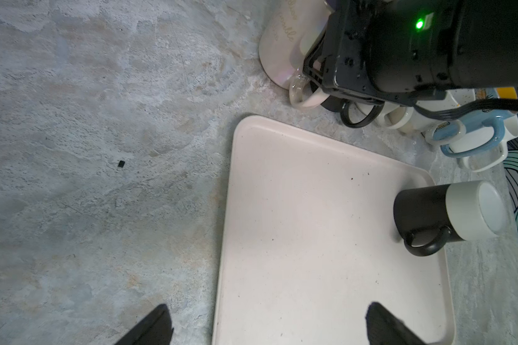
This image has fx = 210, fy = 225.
does the mug at (456,212) fall within 140mm of gripper tips Answer: No
Which is closest to the gripper fingers — the tray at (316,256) or the handle at (425,250)? Answer: The tray
